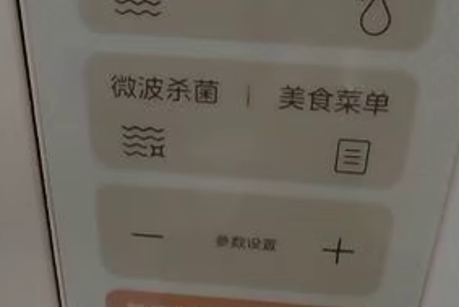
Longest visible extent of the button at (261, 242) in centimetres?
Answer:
approximately 6 centimeters
